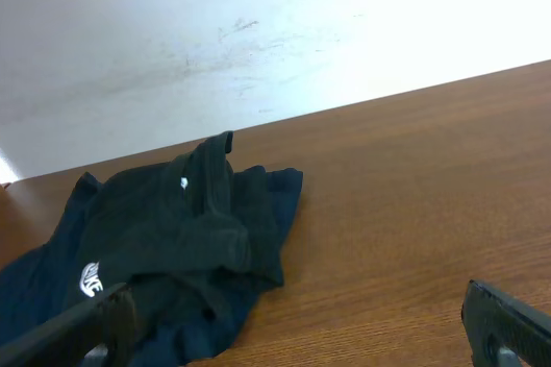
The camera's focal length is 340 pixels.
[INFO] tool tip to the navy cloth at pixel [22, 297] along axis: 0.16 m
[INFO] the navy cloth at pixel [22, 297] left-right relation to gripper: left
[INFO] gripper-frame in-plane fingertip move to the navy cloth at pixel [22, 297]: left by 0.26 m; down by 0.16 m
